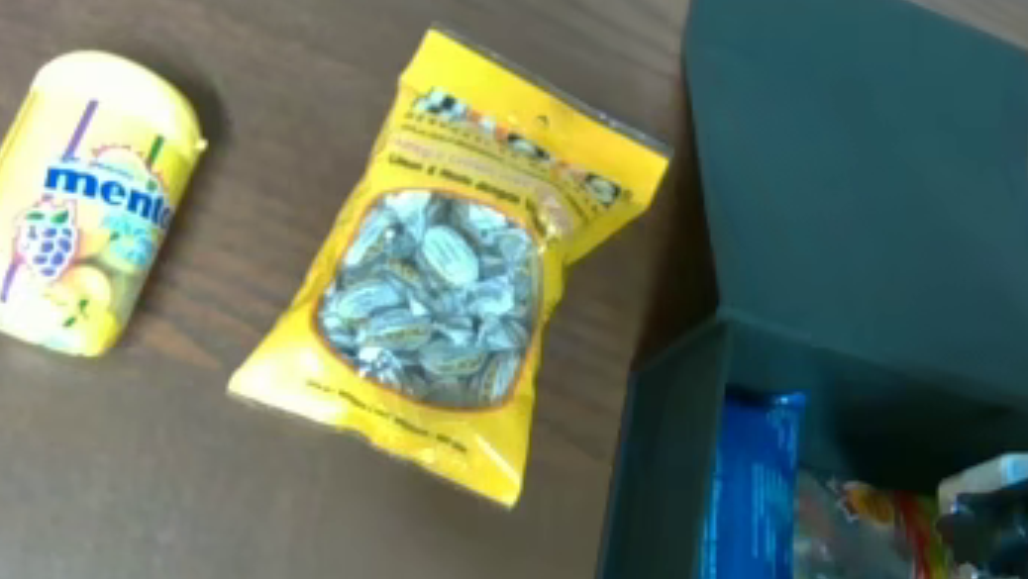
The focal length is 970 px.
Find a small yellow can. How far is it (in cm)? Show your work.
Pixel: (81, 194)
Opposite edges: (13, 333), (145, 70)
Span in pixels = sqrt((145 - 13)**2 + (333 - 70)**2) = 294 px
Real span ~ 9.6 cm
Distance = focal length * real span / span in pixels = 970 * 9.6 / 294 = 31.7 cm
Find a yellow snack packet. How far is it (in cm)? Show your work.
Pixel: (509, 179)
Opposite edges: (373, 440), (536, 81)
Span in pixels = sqrt((536 - 373)**2 + (440 - 81)**2) = 394 px
Real span ~ 15.9 cm
Distance = focal length * real span / span in pixels = 970 * 15.9 / 394 = 39.1 cm
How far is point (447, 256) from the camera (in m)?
0.361
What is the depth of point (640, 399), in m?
0.396
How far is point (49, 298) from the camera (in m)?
0.299
